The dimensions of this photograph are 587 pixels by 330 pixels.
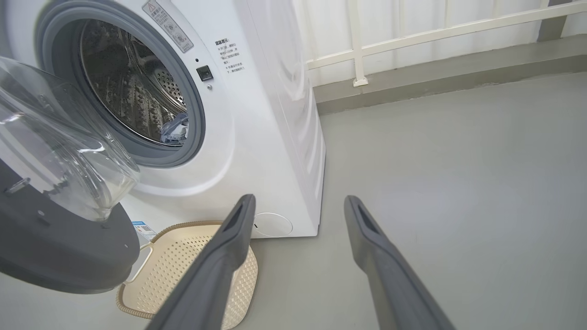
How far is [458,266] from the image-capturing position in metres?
0.418

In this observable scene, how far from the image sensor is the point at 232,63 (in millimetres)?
317

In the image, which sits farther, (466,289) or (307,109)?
(307,109)

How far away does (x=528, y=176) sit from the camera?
0.517 meters

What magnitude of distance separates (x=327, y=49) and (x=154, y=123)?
0.774m

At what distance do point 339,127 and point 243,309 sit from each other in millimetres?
732

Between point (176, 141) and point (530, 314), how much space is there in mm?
735

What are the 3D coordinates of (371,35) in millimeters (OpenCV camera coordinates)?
(330, -544, 954)

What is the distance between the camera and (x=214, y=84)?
0.359 meters

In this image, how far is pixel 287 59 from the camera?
456mm

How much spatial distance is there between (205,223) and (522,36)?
1.402 m

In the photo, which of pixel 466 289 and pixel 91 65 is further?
pixel 91 65

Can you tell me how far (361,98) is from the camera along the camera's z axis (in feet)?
3.167

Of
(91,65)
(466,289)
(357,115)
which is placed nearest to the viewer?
(466,289)

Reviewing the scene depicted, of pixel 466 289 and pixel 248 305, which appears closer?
pixel 466 289

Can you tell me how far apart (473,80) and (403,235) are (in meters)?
0.762

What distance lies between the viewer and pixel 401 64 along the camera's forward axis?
1.043 meters

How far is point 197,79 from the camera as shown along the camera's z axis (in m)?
0.360

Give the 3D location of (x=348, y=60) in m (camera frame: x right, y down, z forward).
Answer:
(0.248, -0.467, 1.021)

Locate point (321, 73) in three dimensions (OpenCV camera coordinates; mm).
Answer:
(129, -430, 1071)

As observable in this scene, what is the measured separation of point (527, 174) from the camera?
522 mm

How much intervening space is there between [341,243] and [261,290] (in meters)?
0.212

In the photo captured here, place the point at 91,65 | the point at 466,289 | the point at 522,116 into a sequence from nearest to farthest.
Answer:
1. the point at 466,289
2. the point at 91,65
3. the point at 522,116
